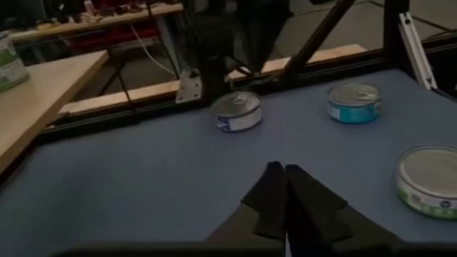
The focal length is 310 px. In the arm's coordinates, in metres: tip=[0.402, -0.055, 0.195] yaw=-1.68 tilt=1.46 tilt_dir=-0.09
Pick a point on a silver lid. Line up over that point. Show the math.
Silver lid: pixel (441, 171)
Where the gripper would land: below the image
Gap right in the image ≈ 0.153 m
Gap up in the image ≈ 0.175 m
Image right, in the arm's axes = (cos(yaw), sin(yaw)) = (cos(-1.68), sin(-1.68)) = (-0.109, -0.994)
Image up, in the arm's axes = (-sin(yaw), cos(yaw)) = (0.994, -0.109)
Move = gap right × image right + gap up × image up = 0.153 × (-0.109, -0.994) + 0.175 × (0.994, -0.109) = (0.157, -0.171) m
New position = tip + move = (0.402, -0.055) + (0.157, -0.171) = (0.559, -0.226) m
Distance to move = √(0.157² + (-0.171)²) = 0.232 m
Lined up already (within 0.02 m)? 0.232 ≥ 0.02, so no
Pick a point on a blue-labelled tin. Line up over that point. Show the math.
Blue-labelled tin: pixel (353, 108)
Where the gripper would land: below the image
Gap right in the image ≈ 0.106 m
Gap up in the image ≈ 0.339 m
Image right, in the arm's axes = (cos(yaw), sin(yaw)) = (cos(-1.68), sin(-1.68)) = (-0.109, -0.994)
Image up, in the arm's axes = (-sin(yaw), cos(yaw)) = (0.994, -0.109)
Move = gap right × image right + gap up × image up = 0.106 × (-0.109, -0.994) + 0.339 × (0.994, -0.109) = (0.325, -0.142) m
New position = tip + move = (0.402, -0.055) + (0.325, -0.142) = (0.727, -0.197) m
Distance to move = √(0.325² + (-0.142)²) = 0.355 m
Lined up already (within 0.02 m)? 0.355 ≥ 0.02, so no
